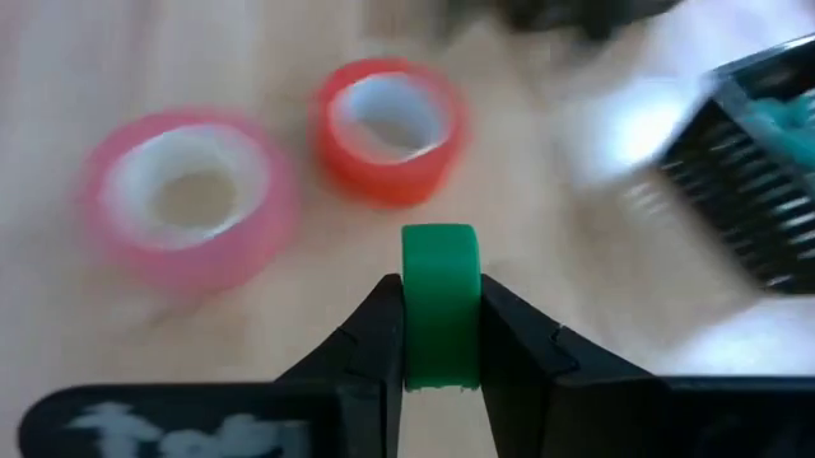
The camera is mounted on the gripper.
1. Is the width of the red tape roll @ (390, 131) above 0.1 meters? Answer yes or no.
no
